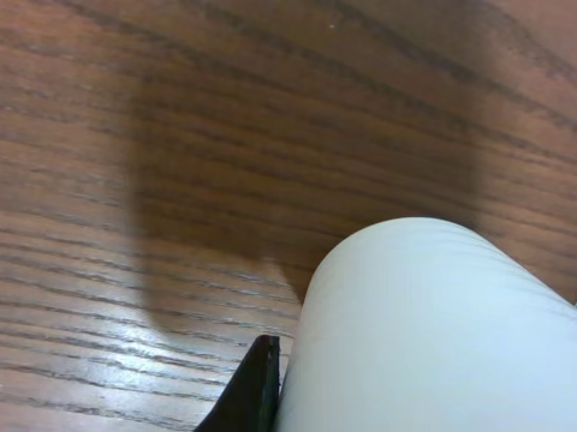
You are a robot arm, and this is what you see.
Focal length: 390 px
Input: For this image, determine the depth of pixel (299, 105).
Output: 114 mm
Input: I wonder if pixel (172, 66) is further away from the camera than pixel (360, 316). Write 1 for yes and 0 for no.
Output: 1
Input: Report the depth value at pixel (522, 121).
Output: 127 mm
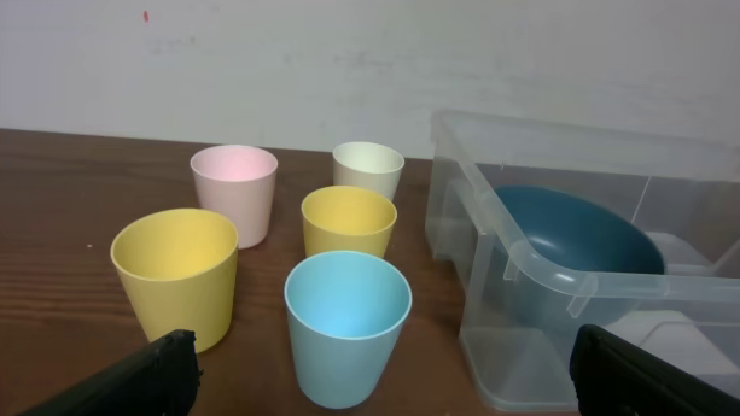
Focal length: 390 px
Input: For this image, determine the depth of pixel (137, 245).
Output: 267 mm
Input: I wonder if pixel (530, 324) is further away from the camera than pixel (372, 27). Write 1 for yes and 0 for no.
Output: 0
Input: Report the depth value at pixel (517, 83).
Output: 583 mm
